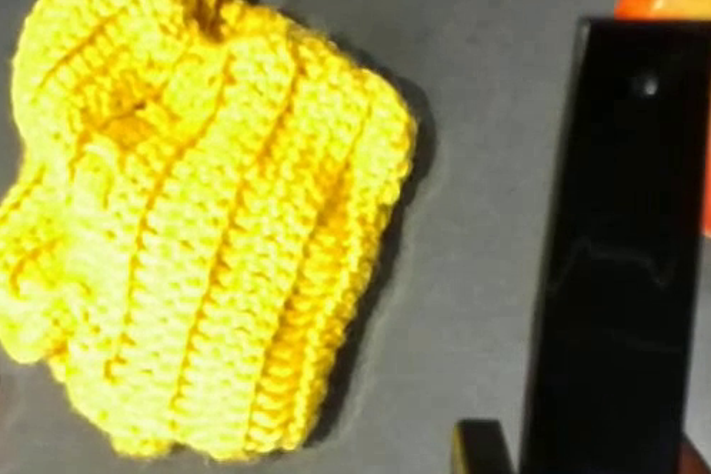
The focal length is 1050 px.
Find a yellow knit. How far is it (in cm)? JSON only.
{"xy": [166, 261], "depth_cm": 34.6}
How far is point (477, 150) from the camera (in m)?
0.350
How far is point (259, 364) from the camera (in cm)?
34.3
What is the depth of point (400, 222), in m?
0.361
